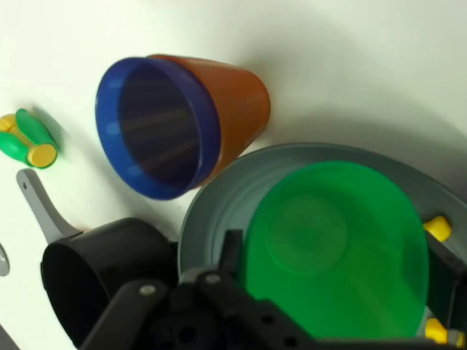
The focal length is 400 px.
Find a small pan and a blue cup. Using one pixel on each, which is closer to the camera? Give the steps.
Small pan: at (121, 252), depth ~ 33.2 cm
Blue cup: at (157, 120), depth ~ 24.8 cm
Depths: 24.8 < 33.2
Closer: blue cup
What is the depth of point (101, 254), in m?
0.32
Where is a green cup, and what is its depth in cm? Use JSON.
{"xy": [334, 258], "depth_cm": 17.2}
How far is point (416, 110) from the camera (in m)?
0.23
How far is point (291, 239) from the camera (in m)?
0.17
